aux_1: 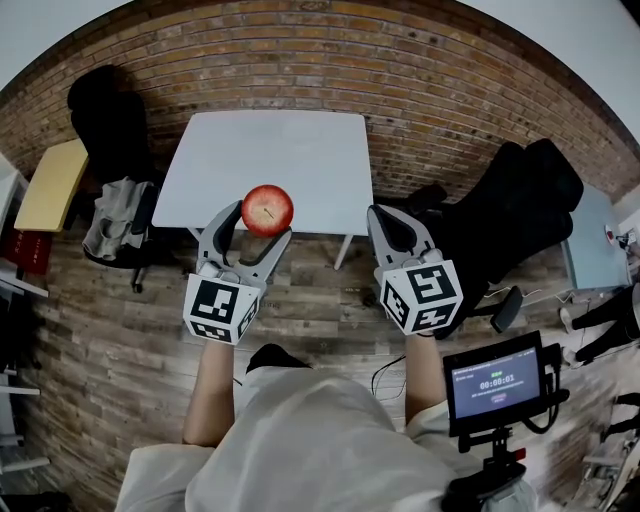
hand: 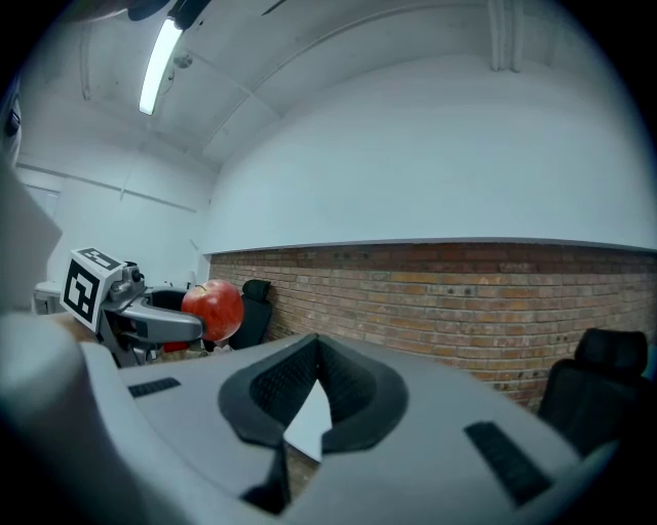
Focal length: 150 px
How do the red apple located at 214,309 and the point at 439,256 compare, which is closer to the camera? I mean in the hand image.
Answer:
the red apple located at 214,309
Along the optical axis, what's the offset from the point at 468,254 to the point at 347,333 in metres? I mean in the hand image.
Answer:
0.27 meters
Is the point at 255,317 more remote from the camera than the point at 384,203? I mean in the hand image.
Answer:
yes
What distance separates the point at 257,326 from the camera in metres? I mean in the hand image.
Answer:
1.02 meters
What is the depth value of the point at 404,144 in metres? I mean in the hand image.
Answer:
0.67 meters
